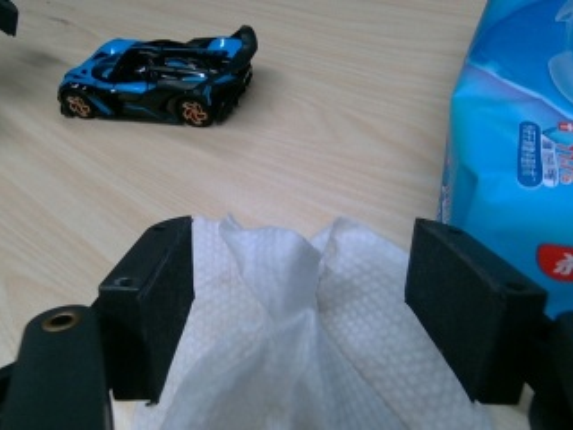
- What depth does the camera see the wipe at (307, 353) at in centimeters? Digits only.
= 13.5
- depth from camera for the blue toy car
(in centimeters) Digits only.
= 23.8
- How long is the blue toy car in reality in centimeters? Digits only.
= 13.3
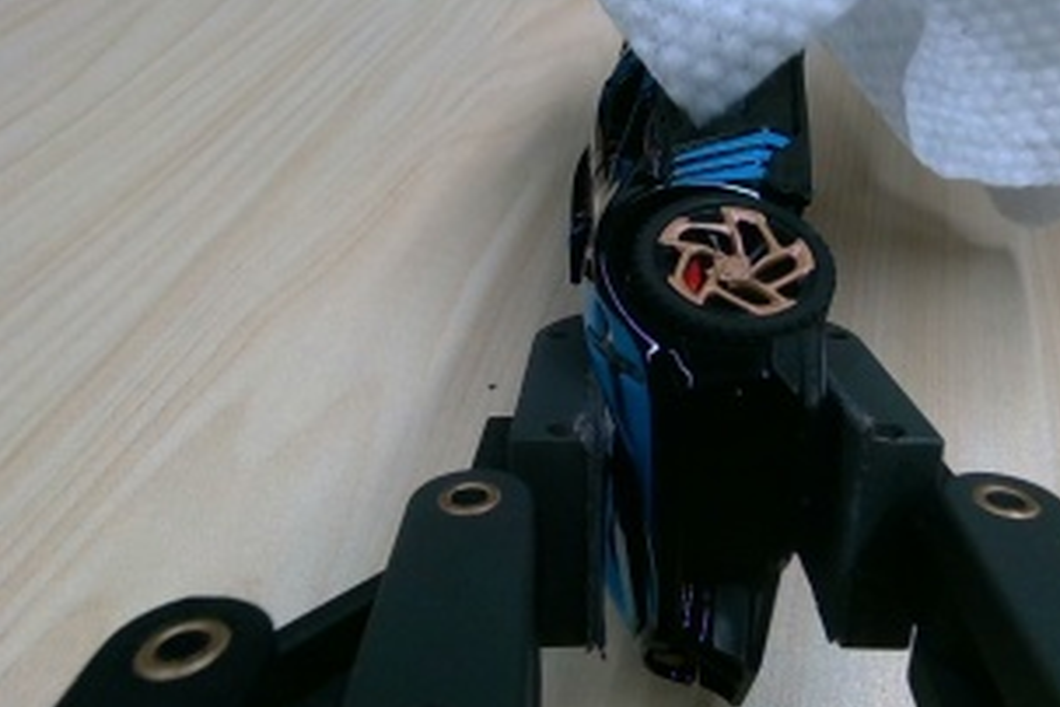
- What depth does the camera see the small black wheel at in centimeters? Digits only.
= 7.2
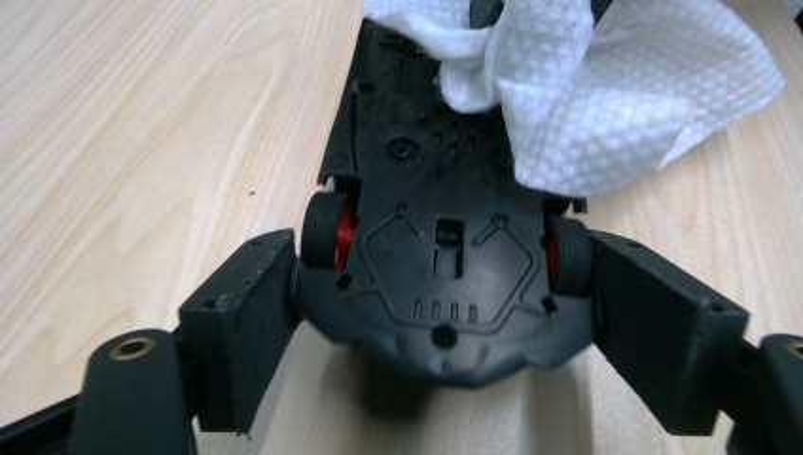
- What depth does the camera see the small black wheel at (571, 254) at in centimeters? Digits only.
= 8.1
